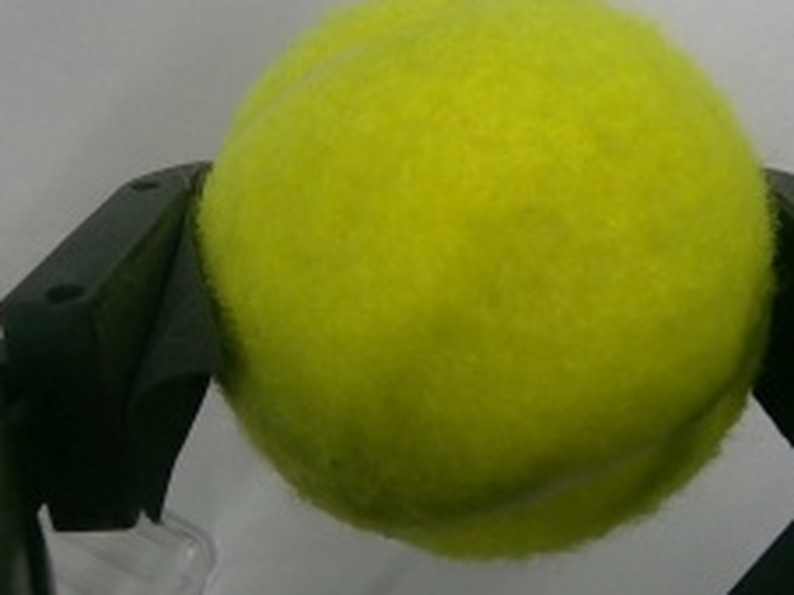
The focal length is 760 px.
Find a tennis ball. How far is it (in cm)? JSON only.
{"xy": [487, 218], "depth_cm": 7.4}
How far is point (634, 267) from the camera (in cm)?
7.6
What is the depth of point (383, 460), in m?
0.079
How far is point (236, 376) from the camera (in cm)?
8.7
